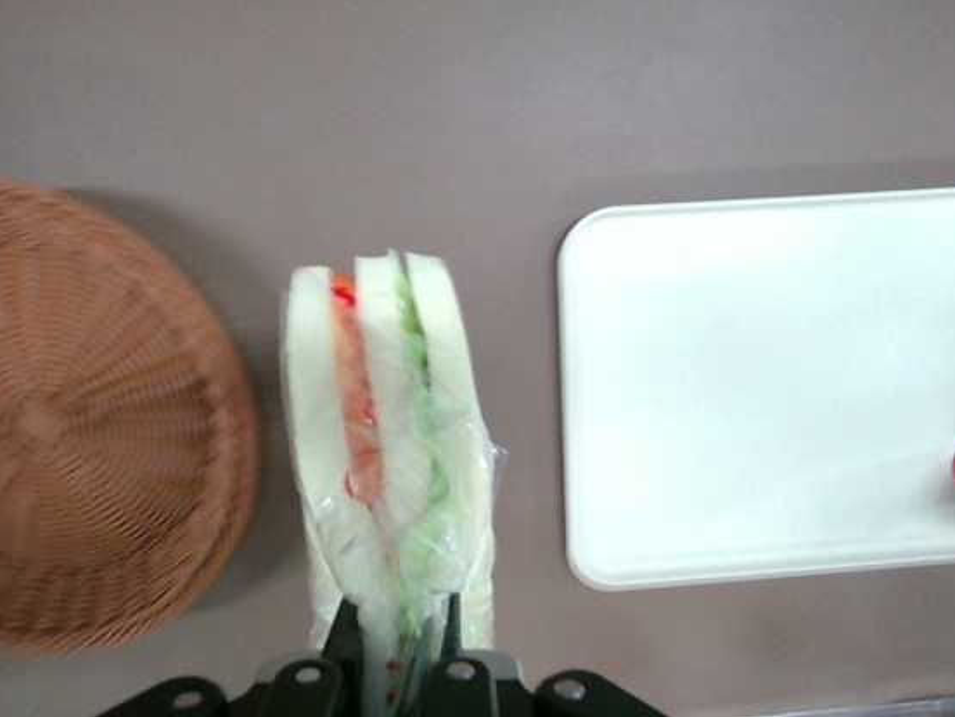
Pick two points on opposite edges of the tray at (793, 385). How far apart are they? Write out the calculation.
True span: about 27.0 cm
Edges: (791, 200), (812, 574)
Span in pixels = sqrt((812 - 791)^2 + (574 - 200)^2) = 375 px
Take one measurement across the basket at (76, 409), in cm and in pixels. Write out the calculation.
True span: about 27.0 cm
Edges: (95, 210), (95, 646)
Span in pixels = 646 - 210 = 436 px
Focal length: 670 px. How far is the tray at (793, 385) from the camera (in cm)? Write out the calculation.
Distance from the camera = focal length * true span / span in pixels = 670 * 27.0 / 375 = 48.2 cm
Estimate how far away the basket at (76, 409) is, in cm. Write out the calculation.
Distance from the camera = focal length * true span / span in pixels = 670 * 27.0 / 436 = 41.5 cm
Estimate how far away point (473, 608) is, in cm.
15.3
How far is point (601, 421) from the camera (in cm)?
45.7
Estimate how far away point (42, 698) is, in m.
0.501
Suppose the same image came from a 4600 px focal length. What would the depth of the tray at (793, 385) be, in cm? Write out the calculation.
Distance from the camera = focal length * true span / span in pixels = 4600 * 27.0 / 375 = 331.2 cm
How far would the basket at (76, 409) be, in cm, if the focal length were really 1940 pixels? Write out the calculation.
Distance from the camera = focal length * true span / span in pixels = 1940 * 27.0 / 436 = 120.1 cm
